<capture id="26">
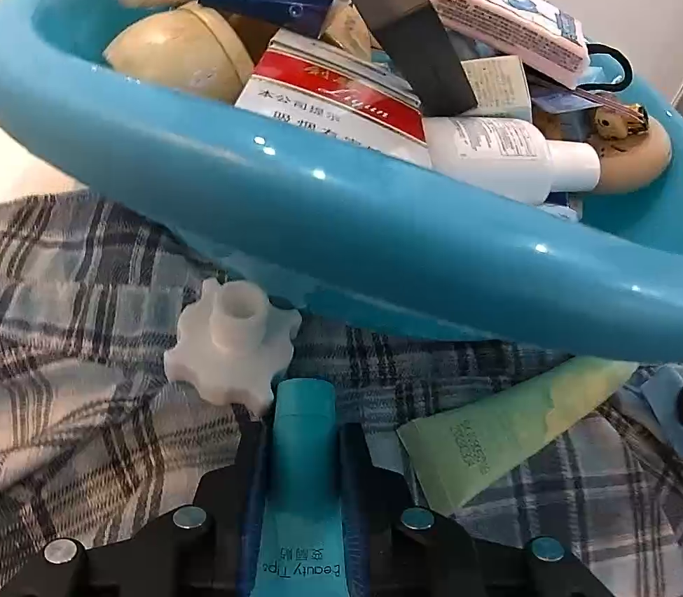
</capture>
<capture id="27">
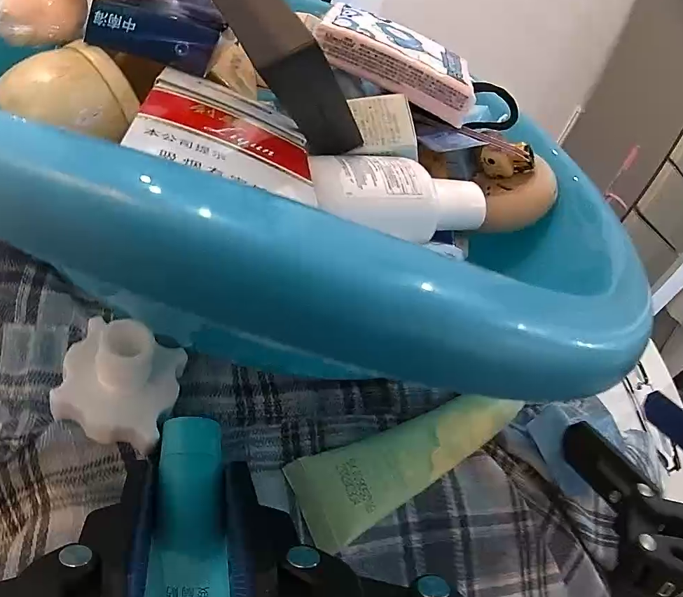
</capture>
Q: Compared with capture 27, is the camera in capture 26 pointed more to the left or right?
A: Left.
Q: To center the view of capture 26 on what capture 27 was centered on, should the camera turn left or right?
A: Right.
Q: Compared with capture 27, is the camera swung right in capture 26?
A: No.
